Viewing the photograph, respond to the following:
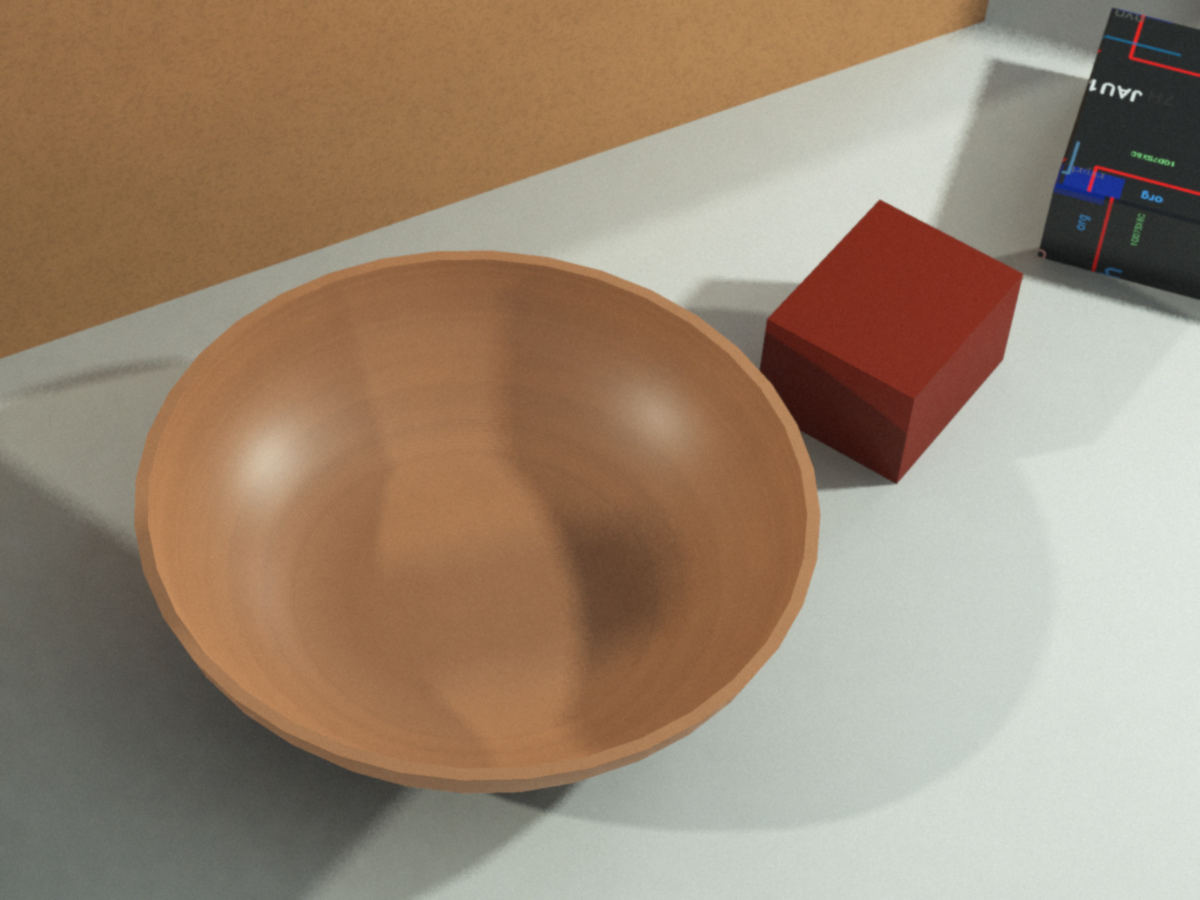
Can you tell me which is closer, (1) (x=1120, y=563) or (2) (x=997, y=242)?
(1) (x=1120, y=563)

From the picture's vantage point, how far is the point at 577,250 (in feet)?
2.64

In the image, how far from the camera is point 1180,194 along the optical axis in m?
0.79

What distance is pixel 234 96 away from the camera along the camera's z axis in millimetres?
744

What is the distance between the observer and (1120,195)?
79.1cm

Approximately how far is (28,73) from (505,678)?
17.4 centimetres

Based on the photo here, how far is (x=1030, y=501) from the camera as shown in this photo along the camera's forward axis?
0.76m

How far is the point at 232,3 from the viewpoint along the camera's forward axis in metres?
0.72

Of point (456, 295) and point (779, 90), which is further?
point (779, 90)

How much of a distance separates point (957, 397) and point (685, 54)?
0.12 meters

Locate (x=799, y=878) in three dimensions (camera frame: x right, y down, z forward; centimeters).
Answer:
(4.4, 9.4, 68.4)

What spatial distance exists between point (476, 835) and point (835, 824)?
80mm

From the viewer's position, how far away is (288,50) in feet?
2.44

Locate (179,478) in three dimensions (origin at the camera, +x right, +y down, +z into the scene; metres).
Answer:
(-0.096, 0.006, 0.711)

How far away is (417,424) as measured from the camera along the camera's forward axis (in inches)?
29.59

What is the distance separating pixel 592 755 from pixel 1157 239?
232 millimetres

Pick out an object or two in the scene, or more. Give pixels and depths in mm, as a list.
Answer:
- bowl (476,519): 739 mm
